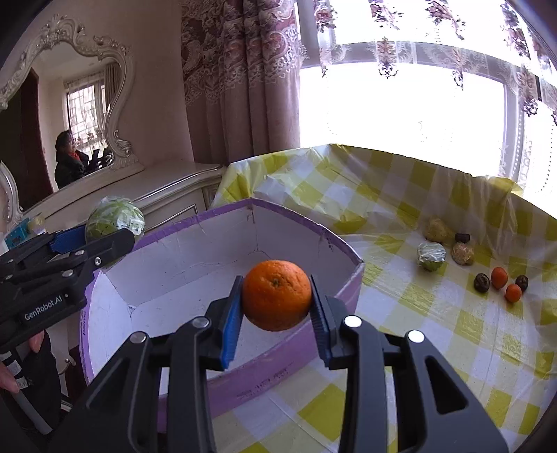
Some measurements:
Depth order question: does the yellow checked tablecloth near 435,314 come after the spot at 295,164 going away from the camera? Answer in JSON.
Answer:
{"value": false}
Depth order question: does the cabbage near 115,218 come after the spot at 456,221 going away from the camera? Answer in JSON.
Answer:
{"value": false}
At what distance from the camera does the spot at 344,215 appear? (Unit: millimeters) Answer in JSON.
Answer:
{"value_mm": 451}
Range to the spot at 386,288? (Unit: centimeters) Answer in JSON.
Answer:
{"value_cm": 32.4}
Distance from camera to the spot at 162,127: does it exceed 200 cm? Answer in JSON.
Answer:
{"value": false}
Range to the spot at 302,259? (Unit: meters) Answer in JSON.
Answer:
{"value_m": 0.330}
